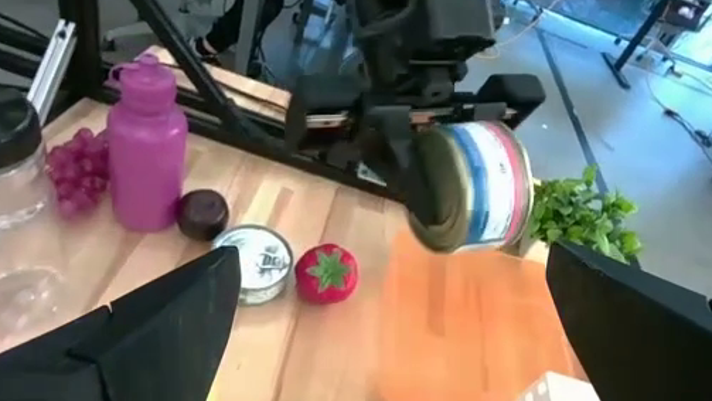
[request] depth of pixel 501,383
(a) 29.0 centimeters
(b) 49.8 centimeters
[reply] (b) 49.8 centimeters
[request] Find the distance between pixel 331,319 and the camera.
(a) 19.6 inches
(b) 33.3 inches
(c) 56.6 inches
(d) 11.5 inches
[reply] (a) 19.6 inches
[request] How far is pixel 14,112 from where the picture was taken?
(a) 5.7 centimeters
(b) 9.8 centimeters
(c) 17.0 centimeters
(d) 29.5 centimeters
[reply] (d) 29.5 centimeters
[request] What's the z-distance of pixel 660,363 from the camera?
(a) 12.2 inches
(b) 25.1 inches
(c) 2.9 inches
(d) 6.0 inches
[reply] (c) 2.9 inches
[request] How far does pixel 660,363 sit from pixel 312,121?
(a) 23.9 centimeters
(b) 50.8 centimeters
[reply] (a) 23.9 centimeters
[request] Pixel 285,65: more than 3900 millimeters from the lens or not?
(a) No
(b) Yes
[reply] (a) No
